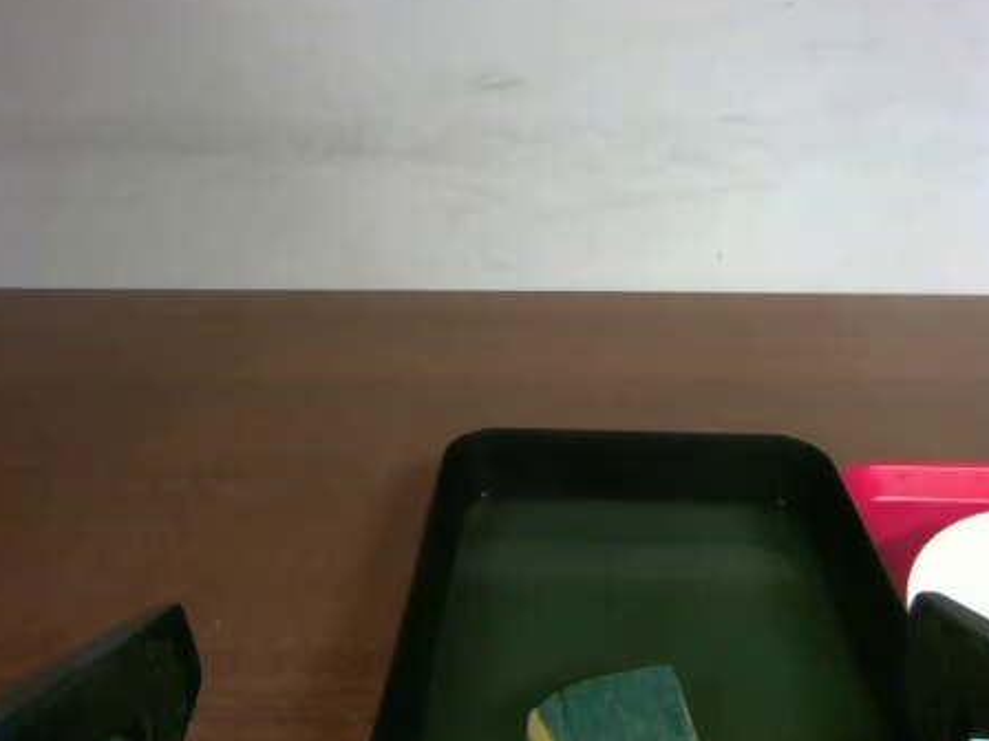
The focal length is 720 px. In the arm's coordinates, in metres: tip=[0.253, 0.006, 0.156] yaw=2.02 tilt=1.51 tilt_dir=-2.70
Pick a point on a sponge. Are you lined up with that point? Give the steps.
Sponge: at (617, 724)
Where the gripper would land, going straight down: below the picture
Error right in the picture ≈ 0.023 m
Error up in the picture ≈ 0.080 m
Picture right, in the arm's axes = (cos(yaw), sin(yaw)) = (cos(2.02), sin(2.02)) = (-0.434, 0.901)
Picture up, in the arm's axes = (-sin(yaw), cos(yaw)) = (-0.901, -0.434)
Move = error right × picture right + error up × picture up = 0.023 × (-0.434, 0.901) + 0.080 × (-0.901, -0.434) = (-0.082, -0.014) m
Goal = tip + move = (0.253, 0.006) + (-0.082, -0.014) = (0.171, -0.008) m
Length of the move = √((-0.082)² + (-0.014)²) = 0.083 m
Lined up (within 0.02 m)? 0.083 ≥ 0.02, so no
